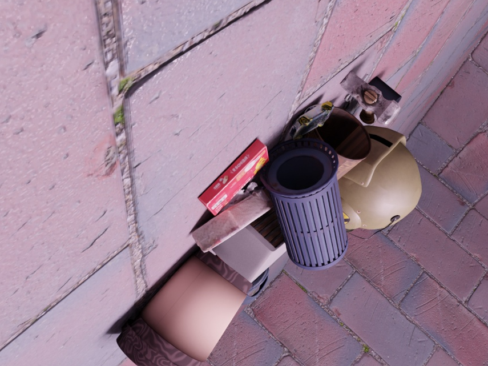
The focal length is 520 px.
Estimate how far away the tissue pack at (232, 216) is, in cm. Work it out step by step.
Opposite edges: (197, 245), (268, 195)
Physical size: about 16.1 cm
Size in pixels = sqrt((268 - 197)^2 + (245 - 195)^2) = 87 px
Distance from the camera = focal length * physical size / size in pixels = 520 * 16.1 / 87 = 96.2 cm
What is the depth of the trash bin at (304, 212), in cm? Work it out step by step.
Opposite edges: (297, 139), (312, 269)
Physical size: about 24.9 cm
Size in pixels = sqrt((312 - 297)^2 + (269 - 139)^2) = 131 px
Distance from the camera = focal length * physical size / size in pixels = 520 * 24.9 / 131 = 98.8 cm
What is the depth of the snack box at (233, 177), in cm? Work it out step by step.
Opposite edges: (266, 146), (206, 207)
Physical size: about 14.0 cm
Size in pixels = sqrt((266 - 206)^2 + (207 - 146)^2) = 86 px
Distance from the camera = focal length * physical size / size in pixels = 520 * 14.0 / 86 = 84.7 cm
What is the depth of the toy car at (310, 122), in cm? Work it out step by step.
Opposite edges: (289, 130), (333, 106)
Physical size: about 9.2 cm
Size in pixels = sqrt((333 - 289)^2 + (130 - 106)^2) = 50 px
Distance from the camera = focal length * physical size / size in pixels = 520 * 9.2 / 50 = 95.7 cm
